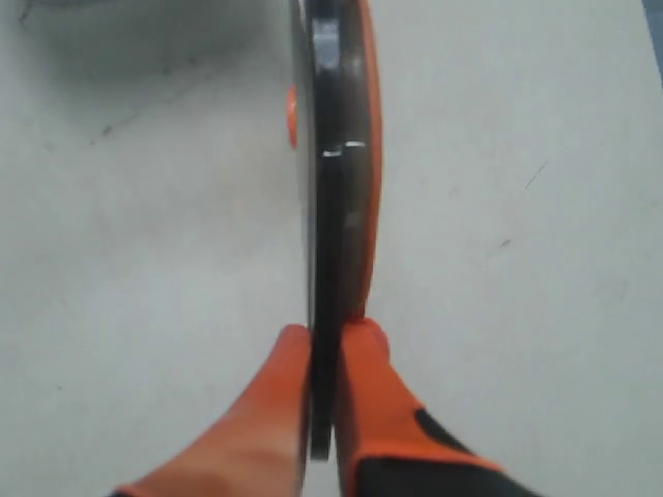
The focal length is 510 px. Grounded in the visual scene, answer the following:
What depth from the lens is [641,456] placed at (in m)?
0.426

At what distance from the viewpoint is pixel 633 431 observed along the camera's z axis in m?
0.420

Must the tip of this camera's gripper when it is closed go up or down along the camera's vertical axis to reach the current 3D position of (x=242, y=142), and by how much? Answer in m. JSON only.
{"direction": "up", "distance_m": 0.082}

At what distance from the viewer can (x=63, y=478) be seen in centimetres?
29.1

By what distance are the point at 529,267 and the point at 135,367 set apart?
0.274 meters

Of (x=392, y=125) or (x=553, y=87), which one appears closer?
(x=392, y=125)

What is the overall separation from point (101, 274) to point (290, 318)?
0.113 m

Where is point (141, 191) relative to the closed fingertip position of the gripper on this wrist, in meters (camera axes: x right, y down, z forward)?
(-0.106, -0.052, 0.169)

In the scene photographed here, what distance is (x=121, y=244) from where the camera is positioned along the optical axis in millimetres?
289

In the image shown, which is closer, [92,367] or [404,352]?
[92,367]

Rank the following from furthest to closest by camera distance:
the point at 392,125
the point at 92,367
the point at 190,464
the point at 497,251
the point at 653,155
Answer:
the point at 653,155
the point at 497,251
the point at 392,125
the point at 92,367
the point at 190,464

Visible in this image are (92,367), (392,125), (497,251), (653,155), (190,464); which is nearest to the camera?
(190,464)

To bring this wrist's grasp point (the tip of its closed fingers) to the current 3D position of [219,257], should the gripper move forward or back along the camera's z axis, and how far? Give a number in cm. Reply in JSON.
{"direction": "forward", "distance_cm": 18.6}

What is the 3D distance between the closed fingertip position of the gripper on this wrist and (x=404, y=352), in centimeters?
24.1

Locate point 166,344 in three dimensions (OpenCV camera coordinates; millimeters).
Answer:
(-96, 69, 301)

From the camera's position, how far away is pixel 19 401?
11.00 inches

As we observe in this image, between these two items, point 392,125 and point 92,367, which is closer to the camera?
point 92,367

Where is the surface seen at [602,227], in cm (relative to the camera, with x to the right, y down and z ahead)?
(20.6, 0.1, 39.0)

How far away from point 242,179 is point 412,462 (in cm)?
25.5

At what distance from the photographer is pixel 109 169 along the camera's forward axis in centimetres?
28.3

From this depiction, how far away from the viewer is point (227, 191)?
0.997 ft

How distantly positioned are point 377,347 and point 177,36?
246mm

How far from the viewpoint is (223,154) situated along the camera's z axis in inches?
11.87

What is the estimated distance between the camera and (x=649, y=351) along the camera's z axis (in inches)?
16.38

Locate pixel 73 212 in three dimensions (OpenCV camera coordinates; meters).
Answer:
(-0.139, -0.007, 0.279)

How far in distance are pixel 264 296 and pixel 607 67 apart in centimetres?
30.0

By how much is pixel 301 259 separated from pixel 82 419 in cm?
15.4
